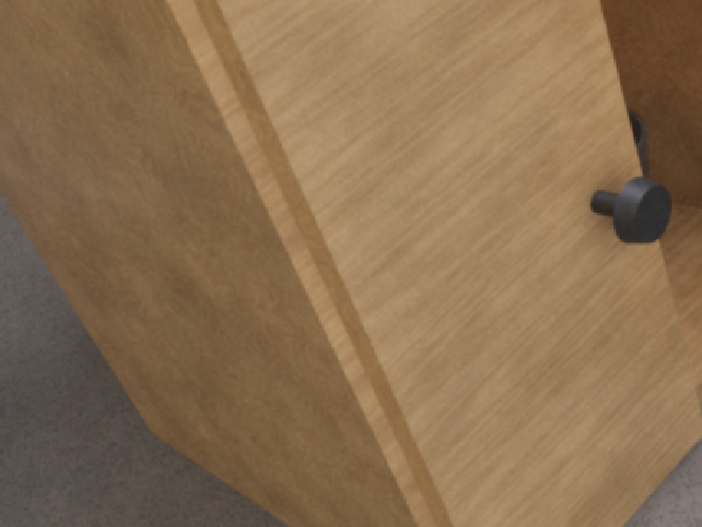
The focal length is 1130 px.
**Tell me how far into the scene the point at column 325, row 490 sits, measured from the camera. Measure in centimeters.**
Depth: 52.9 cm.

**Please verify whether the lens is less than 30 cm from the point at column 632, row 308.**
No

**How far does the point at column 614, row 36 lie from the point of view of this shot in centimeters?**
Around 66.2 cm.

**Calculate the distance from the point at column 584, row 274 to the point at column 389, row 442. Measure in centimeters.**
I'd say 11.0 cm.

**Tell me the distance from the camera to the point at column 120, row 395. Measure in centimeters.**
About 78.3 cm from the camera.

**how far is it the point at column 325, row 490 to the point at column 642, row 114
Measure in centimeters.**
Somewhere around 31.3 cm.

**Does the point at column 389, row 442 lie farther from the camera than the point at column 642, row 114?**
No

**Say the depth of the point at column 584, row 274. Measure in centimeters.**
The point at column 584, row 274 sits about 47.3 cm away.

